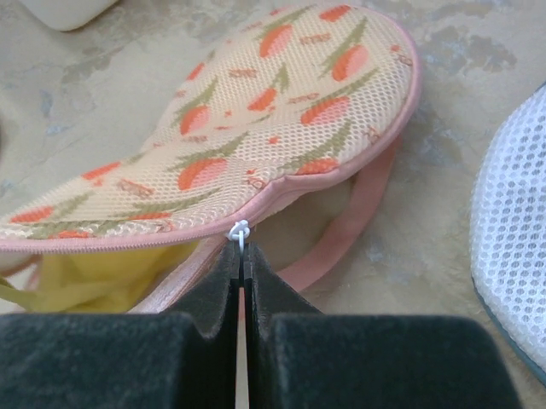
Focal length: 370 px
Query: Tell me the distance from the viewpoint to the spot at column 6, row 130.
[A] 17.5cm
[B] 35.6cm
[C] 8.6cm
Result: [B]
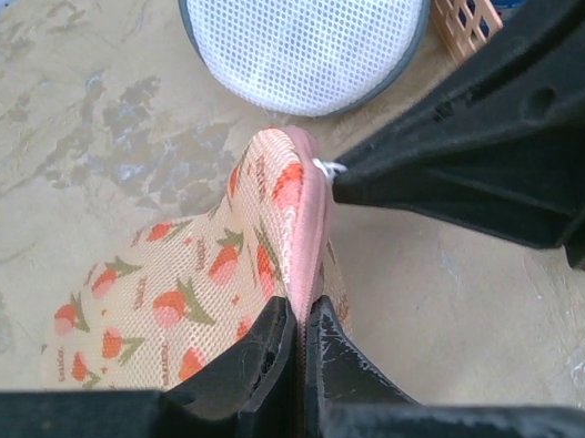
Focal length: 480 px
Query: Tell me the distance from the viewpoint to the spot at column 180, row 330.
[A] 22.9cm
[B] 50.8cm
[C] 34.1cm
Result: [A]
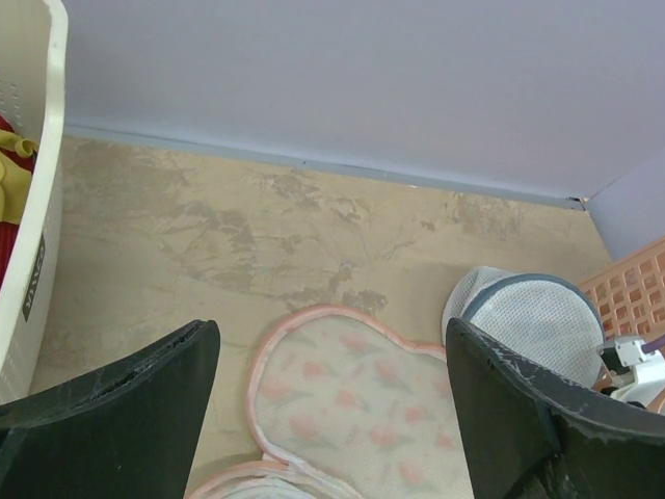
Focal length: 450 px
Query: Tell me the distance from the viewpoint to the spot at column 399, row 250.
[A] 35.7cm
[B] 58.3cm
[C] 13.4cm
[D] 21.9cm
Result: [B]
